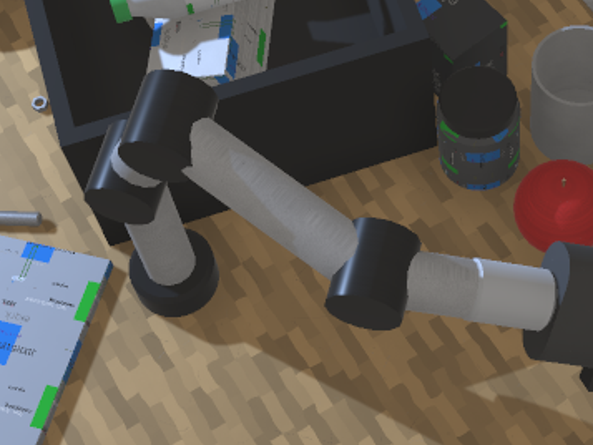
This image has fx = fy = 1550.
Query: Work out how far the box @ 462,30 is from the point at 427,93. Tell me briefly.
Result: 0.07 metres or so.
Query: The point at 543,168 is how far from the camera? Tell me briefly.
Result: 1.27 metres, roughly.
Query: Where along the depth axis is the box @ 462,30, counting from the camera? Tell me briefly.
Result: About 1.32 metres from the camera.
Query: What distance separates the point at 220,210 from the camera? Answer in a sentence.
Result: It's roughly 1.36 metres from the lens.
Query: Need depth of the point at 333,276 from the camera. Tell me briefly.
Result: Estimated at 1.06 metres.
Query: What's the additional depth of the point at 137,279 compared with the point at 582,274? Tell me briefly.
Result: 0.23 metres behind.
